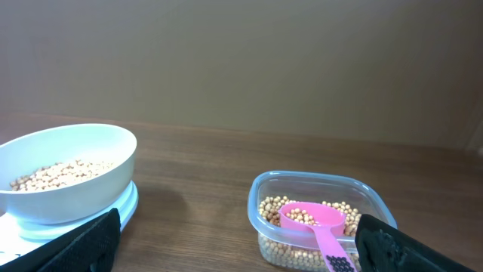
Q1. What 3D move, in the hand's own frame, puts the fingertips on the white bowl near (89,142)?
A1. Move the gripper 23.2 cm to the left, 9.4 cm down and 26.3 cm forward.

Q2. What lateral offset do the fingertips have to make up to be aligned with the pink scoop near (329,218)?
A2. Roughly 11.1 cm to the right.

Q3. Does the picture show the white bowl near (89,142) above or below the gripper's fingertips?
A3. In the picture, the white bowl near (89,142) is above the gripper's fingertips.

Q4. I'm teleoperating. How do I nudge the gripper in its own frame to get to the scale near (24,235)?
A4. The TCP reaches the scale near (24,235) after a tool-frame translation of 24.0 cm to the left, 14.2 cm down and 12.6 cm forward.

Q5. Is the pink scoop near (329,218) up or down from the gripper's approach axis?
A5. To aim directly at the pink scoop near (329,218), the end effector must shift, in its own frame, down.

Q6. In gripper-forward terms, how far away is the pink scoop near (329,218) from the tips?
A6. 16.2 cm from the fingertips.

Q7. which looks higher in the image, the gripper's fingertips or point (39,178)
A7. In the image, point (39,178) appears higher than the gripper's fingertips.

